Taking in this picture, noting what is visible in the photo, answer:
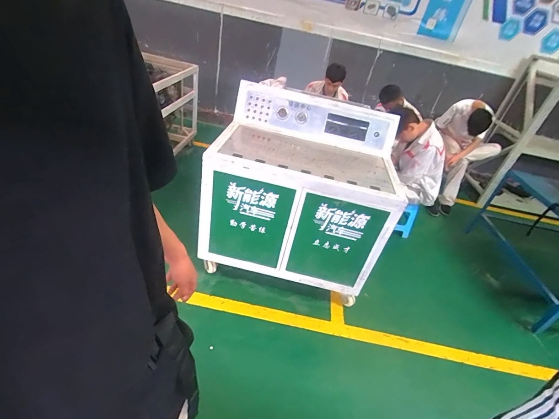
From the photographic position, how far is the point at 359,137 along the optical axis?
75.11 inches

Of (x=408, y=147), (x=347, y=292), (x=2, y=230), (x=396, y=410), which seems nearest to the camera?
(x=2, y=230)

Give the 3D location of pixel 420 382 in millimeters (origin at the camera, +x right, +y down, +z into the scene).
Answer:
(778, 957, 1619)

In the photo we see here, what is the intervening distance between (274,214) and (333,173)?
0.389 m

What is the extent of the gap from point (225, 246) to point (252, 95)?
0.976 m

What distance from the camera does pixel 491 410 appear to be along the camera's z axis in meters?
1.489

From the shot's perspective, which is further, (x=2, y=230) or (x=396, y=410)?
(x=396, y=410)

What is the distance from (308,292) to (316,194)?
2.575 ft

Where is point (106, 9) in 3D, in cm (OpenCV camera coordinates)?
(-15.0, -17.3, 25.4)

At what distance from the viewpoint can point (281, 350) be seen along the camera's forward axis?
1.657m

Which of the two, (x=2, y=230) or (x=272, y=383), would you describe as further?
(x=272, y=383)

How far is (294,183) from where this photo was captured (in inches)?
59.12

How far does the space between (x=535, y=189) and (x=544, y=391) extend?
198.8 cm

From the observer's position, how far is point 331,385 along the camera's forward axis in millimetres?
1571

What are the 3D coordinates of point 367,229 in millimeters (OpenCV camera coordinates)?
(470, 107, 1572)

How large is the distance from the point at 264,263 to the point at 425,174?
1484mm

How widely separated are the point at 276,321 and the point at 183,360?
136.9 centimetres

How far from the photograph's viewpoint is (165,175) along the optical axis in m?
0.421

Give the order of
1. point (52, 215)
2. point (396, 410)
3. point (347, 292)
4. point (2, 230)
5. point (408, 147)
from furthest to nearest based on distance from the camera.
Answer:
1. point (408, 147)
2. point (347, 292)
3. point (396, 410)
4. point (52, 215)
5. point (2, 230)

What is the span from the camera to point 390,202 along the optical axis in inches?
56.62

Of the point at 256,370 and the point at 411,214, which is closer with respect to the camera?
the point at 256,370

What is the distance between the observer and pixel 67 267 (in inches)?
9.67

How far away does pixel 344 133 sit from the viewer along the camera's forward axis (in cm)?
193.9
